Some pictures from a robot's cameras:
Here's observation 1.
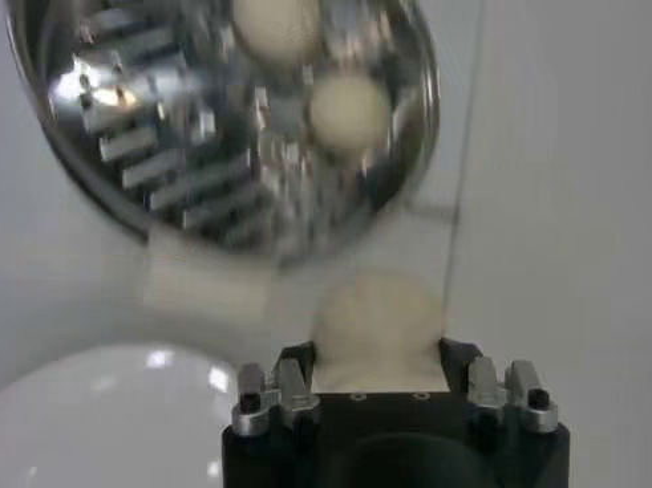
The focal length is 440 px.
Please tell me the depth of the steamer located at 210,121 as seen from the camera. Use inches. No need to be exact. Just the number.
14

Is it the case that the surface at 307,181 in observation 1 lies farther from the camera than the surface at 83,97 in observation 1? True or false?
true

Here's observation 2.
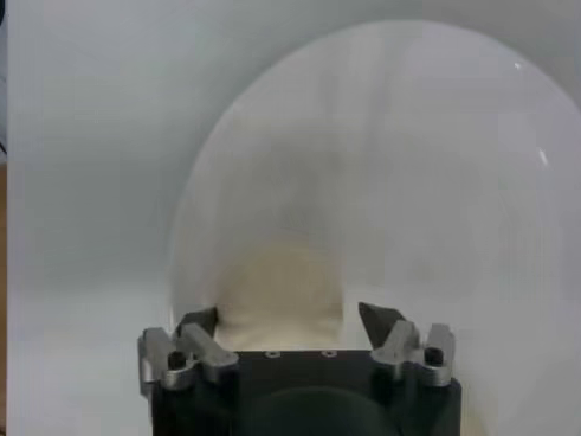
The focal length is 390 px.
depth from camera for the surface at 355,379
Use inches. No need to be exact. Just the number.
6

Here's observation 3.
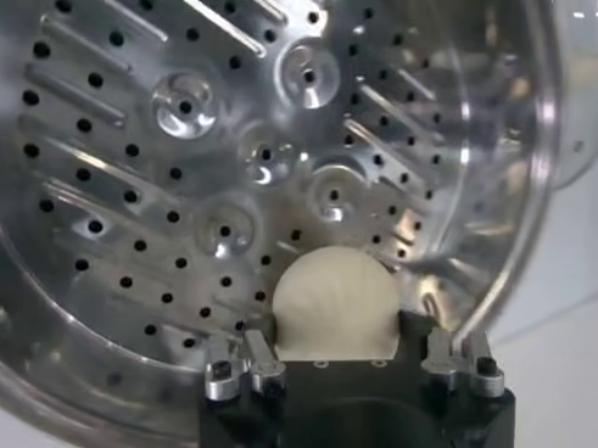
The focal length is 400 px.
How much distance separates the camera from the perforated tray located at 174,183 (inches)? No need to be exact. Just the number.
9

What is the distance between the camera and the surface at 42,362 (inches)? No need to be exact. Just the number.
7

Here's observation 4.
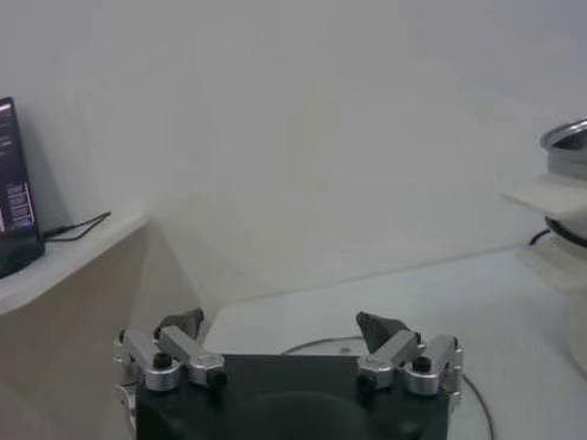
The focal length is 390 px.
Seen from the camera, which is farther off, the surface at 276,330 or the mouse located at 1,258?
surface at 276,330

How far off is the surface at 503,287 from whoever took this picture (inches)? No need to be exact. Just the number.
22

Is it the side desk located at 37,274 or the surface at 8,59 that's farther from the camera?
surface at 8,59

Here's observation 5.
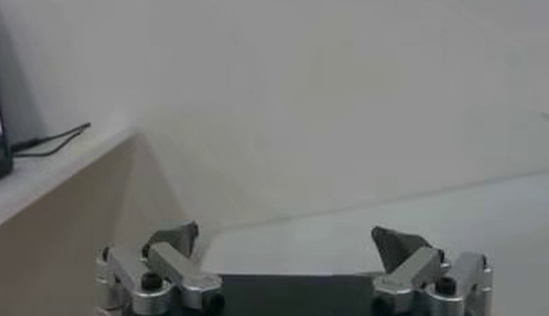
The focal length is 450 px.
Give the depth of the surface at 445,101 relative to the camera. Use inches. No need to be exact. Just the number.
24

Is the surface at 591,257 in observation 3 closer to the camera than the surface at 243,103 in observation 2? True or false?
false

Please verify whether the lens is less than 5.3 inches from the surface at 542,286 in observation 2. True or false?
false

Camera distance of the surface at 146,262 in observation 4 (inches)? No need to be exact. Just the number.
28

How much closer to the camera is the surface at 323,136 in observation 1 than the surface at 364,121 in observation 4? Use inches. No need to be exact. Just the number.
9

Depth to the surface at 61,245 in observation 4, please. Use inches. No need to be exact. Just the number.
22

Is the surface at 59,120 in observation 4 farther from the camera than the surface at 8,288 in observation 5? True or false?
false

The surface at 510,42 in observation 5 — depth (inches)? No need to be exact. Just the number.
23

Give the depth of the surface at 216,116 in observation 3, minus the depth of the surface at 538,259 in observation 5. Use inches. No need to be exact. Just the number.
-9

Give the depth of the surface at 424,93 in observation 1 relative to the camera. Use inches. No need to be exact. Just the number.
14

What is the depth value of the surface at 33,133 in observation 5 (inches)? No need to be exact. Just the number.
29

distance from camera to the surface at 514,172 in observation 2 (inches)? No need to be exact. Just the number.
11

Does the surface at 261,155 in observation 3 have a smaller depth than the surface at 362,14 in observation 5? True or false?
true

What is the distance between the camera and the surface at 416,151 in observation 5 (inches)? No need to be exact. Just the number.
25

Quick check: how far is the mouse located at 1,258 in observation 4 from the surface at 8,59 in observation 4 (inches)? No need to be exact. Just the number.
16

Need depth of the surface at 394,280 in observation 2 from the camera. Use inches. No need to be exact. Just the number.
10

